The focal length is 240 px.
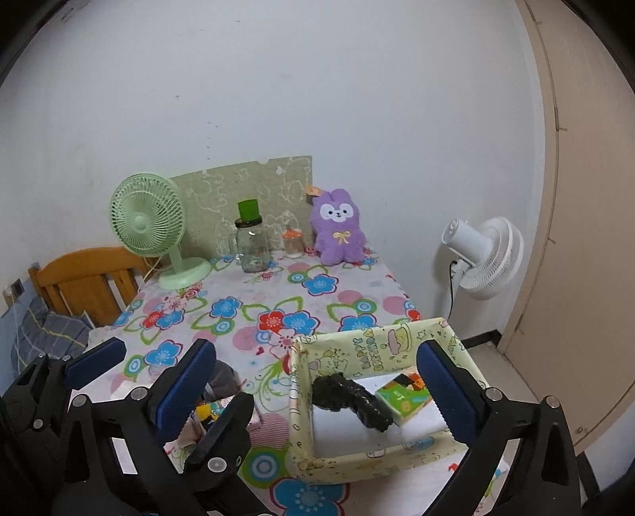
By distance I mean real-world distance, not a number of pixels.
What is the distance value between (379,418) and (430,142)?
77.3 centimetres

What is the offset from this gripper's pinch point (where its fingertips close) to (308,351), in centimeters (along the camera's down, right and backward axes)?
(5.6, -0.9, -14.7)

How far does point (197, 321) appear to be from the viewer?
18.26 inches

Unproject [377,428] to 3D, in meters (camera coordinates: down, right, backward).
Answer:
(0.180, 0.072, -0.235)

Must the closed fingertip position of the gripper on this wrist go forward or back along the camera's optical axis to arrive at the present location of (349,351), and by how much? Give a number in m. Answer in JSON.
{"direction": "forward", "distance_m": 0.152}

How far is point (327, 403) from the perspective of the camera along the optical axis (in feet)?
0.865

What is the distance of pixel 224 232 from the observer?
0.721 meters

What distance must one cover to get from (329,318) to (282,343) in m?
0.104

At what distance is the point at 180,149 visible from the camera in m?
0.582

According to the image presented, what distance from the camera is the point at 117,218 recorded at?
1.427 ft

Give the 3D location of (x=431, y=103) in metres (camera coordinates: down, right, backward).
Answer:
(-0.539, 0.370, -0.581)

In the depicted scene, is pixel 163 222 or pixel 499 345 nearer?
pixel 163 222

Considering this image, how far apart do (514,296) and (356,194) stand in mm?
1038

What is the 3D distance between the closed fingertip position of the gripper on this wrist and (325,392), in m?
0.169

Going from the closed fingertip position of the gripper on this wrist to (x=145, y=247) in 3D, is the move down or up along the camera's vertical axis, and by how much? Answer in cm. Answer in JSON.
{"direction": "up", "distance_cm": 9.6}

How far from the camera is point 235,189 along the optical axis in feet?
2.186

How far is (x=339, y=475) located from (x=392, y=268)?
0.760 meters

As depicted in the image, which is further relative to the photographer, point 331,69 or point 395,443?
point 331,69

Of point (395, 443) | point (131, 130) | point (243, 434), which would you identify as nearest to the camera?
point (243, 434)

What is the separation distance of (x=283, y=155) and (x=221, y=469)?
70.5 centimetres

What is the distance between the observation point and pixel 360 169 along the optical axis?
26.65 inches

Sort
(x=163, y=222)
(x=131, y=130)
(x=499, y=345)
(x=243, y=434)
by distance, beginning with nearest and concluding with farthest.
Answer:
(x=243, y=434)
(x=163, y=222)
(x=131, y=130)
(x=499, y=345)

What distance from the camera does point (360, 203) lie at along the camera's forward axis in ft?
2.383

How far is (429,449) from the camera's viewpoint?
0.151 m

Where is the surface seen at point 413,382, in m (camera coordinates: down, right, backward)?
(0.140, 0.124, -0.270)

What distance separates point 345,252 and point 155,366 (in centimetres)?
51.0

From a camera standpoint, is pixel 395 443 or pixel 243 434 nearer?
pixel 243 434
